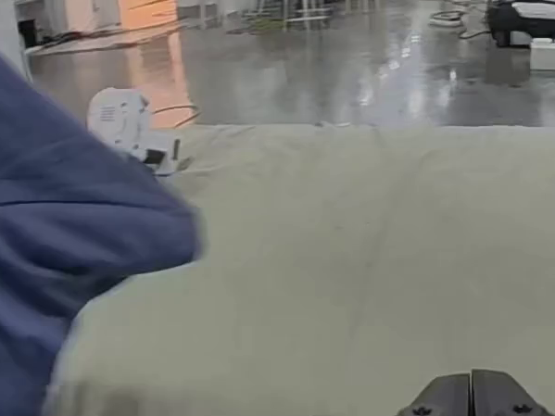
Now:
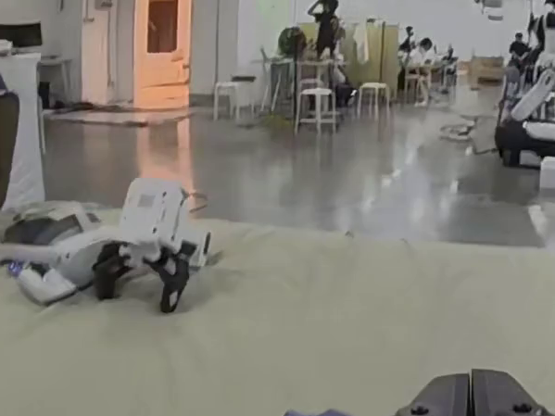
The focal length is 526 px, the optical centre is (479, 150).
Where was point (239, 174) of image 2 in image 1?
[232, 81]
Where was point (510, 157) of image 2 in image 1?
[501, 38]
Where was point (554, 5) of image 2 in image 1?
out of view
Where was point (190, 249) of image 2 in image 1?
[158, 157]
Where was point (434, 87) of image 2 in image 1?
out of view
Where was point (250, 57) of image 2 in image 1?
out of view
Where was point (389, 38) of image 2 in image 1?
out of view
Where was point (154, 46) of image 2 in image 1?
out of view
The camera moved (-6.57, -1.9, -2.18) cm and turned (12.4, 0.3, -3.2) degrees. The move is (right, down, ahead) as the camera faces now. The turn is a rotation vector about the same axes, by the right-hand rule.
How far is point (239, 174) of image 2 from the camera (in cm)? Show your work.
Same point in image 1: (232, 81)
Lens distortion: too large to triangulate
Estimated depth ≈ 352.3 cm
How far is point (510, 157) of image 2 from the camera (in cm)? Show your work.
Same point in image 1: (501, 38)
Lens distortion: small
Corrected for the turn = (501, 38) rotated by (-12.4, -0.3, 3.2) degrees = (501, 155)
Shift in x = 501 - 510 = -9 px, too small to triangulate
Estimated depth ≈ 410.4 cm
